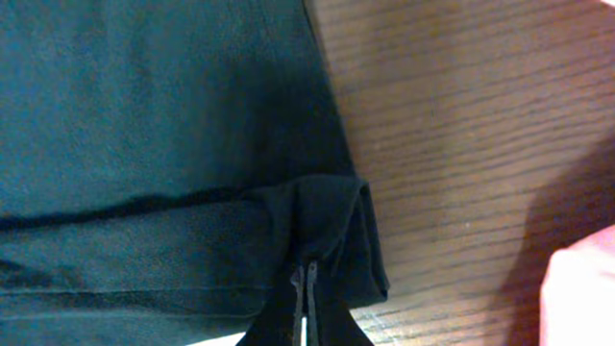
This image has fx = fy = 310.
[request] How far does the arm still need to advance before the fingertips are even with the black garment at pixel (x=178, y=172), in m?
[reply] 0.025 m ahead.
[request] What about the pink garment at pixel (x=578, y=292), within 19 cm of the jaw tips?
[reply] Yes.
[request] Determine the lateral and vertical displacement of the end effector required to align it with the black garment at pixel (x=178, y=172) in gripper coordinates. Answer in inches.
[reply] Shift 1.7 in to the left and 1.0 in up.
